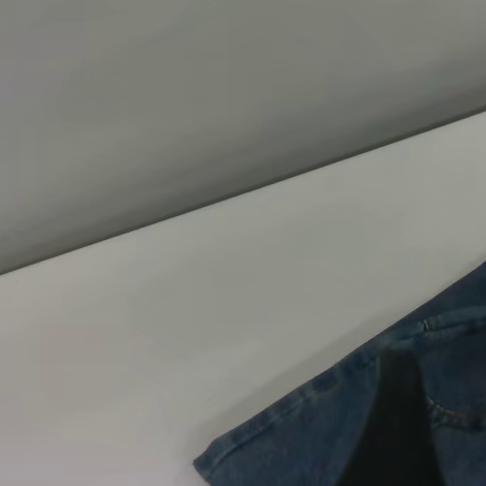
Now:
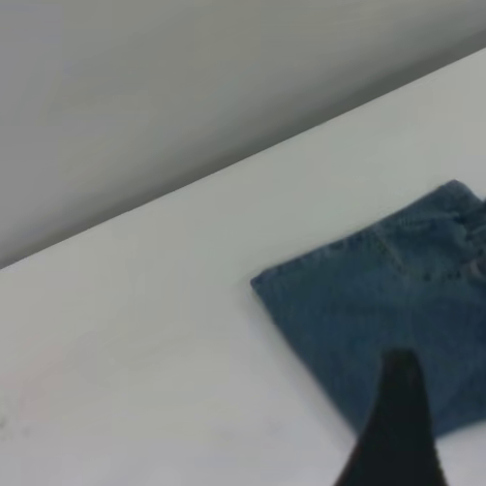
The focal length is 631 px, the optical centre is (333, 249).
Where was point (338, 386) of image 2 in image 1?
out of view
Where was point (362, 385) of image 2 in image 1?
out of view
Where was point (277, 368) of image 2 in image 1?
out of view
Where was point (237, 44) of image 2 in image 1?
out of view
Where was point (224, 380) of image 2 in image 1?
out of view
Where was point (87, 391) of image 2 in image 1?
out of view
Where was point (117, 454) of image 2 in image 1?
out of view
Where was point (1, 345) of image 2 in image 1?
out of view
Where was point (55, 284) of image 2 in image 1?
out of view
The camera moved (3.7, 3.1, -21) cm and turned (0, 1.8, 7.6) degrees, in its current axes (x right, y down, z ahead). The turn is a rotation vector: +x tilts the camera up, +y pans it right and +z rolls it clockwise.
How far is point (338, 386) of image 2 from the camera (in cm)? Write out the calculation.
Same point in image 1: out of view, so can't triangulate
Estimated depth ≈ 46.5 cm
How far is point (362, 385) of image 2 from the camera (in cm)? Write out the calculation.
Same point in image 1: out of view, so can't triangulate
Estimated depth ≈ 46.1 cm
